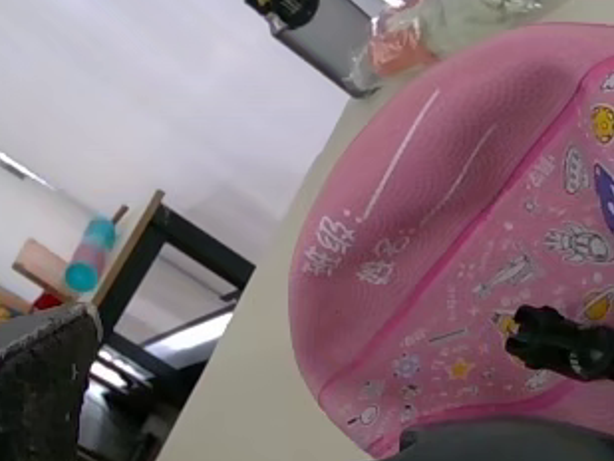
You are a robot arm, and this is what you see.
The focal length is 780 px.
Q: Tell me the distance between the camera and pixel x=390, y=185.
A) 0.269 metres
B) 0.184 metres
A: A) 0.269 metres
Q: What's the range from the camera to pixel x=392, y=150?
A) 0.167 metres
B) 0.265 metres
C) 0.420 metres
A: B) 0.265 metres
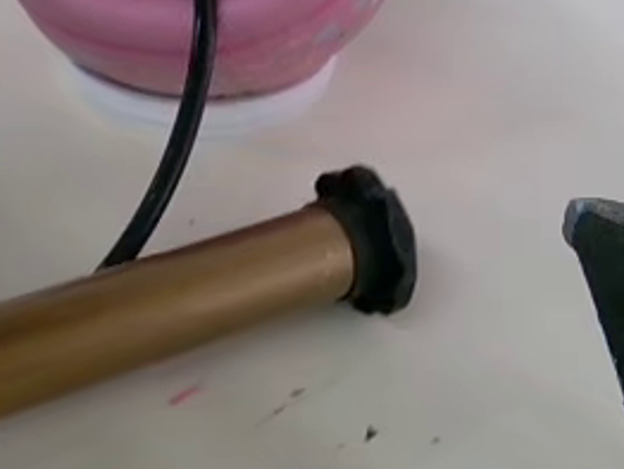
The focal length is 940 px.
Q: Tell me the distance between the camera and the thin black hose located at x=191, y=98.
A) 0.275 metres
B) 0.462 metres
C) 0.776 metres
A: A) 0.275 metres
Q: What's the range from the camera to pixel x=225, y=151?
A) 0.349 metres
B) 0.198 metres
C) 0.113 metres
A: A) 0.349 metres
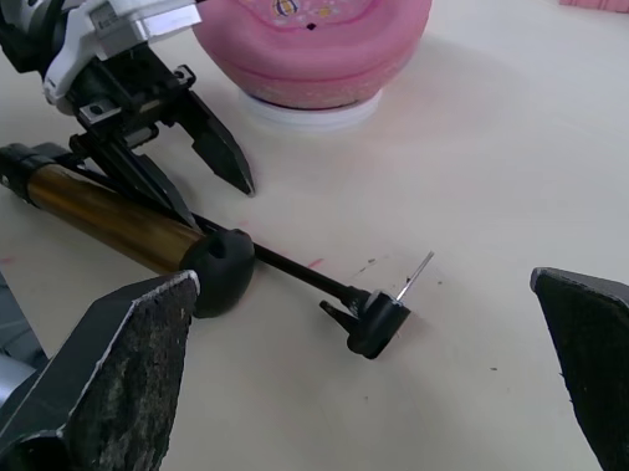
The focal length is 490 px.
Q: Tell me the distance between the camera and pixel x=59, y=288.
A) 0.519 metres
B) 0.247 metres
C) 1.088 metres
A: B) 0.247 metres
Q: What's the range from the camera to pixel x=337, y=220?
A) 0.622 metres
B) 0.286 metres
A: B) 0.286 metres
